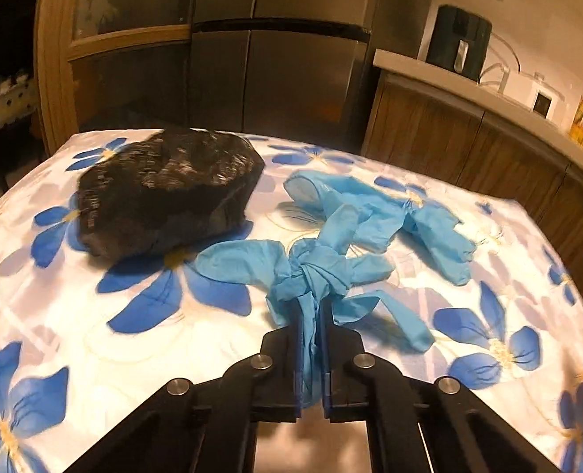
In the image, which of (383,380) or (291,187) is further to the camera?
(291,187)

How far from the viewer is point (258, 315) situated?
0.136m

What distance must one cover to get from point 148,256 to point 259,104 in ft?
2.506

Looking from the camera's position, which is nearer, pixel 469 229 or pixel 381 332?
pixel 381 332

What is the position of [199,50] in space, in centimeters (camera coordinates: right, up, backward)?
(-35.9, 69.4, -80.8)

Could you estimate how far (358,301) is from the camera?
0.404 ft

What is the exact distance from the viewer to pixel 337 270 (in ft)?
0.411

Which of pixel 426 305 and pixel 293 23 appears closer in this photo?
pixel 426 305

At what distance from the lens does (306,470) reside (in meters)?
0.079

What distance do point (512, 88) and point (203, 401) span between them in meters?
1.092

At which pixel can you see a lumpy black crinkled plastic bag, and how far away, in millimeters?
(167, 193), 125 millimeters

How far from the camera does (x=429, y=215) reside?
19.7cm

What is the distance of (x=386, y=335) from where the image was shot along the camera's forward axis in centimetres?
13.3

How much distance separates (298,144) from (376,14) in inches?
21.51

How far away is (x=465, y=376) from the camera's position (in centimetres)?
11.3

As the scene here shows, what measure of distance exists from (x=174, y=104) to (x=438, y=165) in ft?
3.492

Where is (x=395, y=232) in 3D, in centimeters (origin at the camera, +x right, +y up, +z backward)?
(7.7, 0.3, -19.2)

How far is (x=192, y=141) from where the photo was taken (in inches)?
5.59
